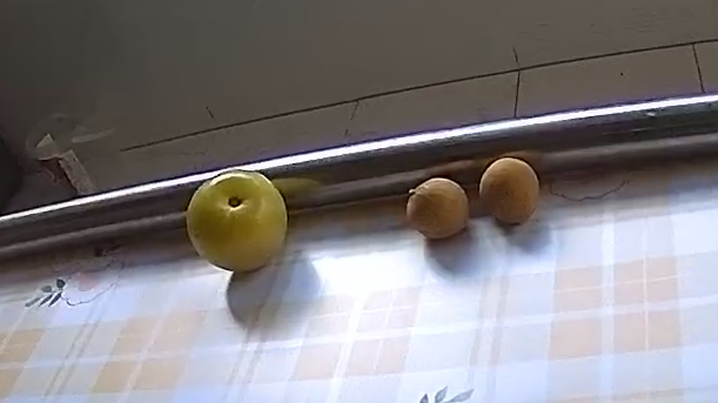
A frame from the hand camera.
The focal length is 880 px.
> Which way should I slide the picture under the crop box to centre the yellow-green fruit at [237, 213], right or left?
Right
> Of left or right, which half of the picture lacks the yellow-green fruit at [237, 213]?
Right
